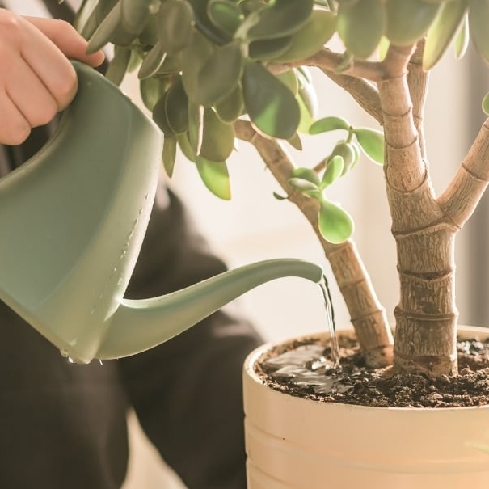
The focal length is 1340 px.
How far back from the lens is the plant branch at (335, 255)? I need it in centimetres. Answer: It's about 89.7 cm away.
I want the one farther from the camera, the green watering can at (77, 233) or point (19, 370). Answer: That's point (19, 370).
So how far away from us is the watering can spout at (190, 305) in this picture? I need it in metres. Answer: Close to 0.772 m.
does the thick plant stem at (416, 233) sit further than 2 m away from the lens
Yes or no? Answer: No.
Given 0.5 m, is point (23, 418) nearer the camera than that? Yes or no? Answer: No.
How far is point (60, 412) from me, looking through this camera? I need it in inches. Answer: Estimated at 46.7 in.
